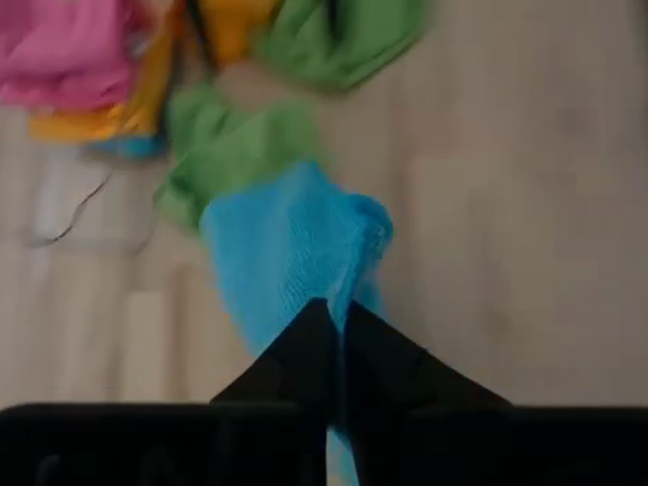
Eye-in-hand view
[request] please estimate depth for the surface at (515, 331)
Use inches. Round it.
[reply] 13in
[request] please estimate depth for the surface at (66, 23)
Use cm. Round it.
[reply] 36cm
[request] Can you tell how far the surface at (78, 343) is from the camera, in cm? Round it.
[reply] 41cm
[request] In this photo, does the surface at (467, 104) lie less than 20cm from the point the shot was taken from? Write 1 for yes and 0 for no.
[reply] 0
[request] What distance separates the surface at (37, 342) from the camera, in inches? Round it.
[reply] 16in
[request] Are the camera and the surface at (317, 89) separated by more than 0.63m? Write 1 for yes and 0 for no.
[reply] 0
